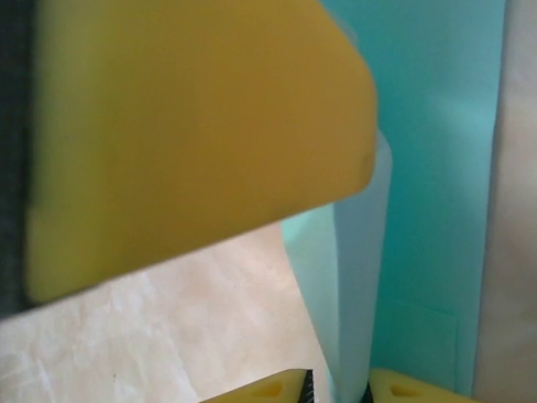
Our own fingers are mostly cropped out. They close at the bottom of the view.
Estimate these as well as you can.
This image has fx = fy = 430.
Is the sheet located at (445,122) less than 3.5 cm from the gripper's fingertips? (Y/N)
N
